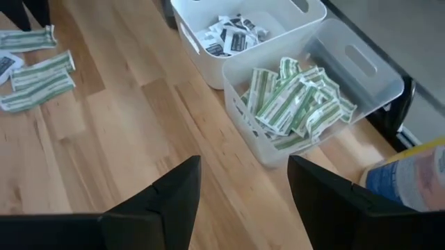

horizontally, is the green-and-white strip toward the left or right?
Left.
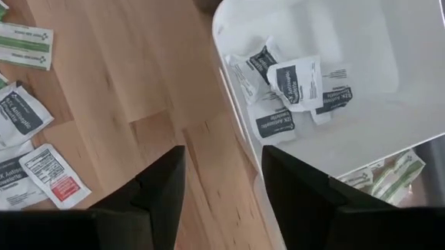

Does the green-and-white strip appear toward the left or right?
Left.
